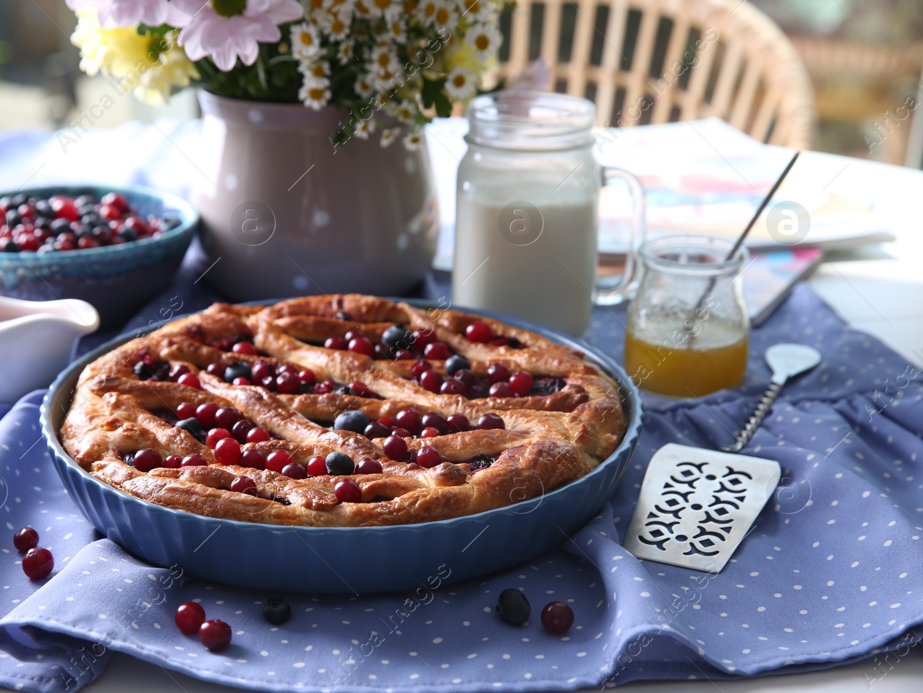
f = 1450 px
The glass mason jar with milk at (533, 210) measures 10.4 cm across.
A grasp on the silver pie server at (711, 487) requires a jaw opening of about 5.4 cm.
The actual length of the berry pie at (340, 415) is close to 26.1 cm.
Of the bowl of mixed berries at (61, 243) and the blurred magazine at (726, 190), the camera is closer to the bowl of mixed berries.
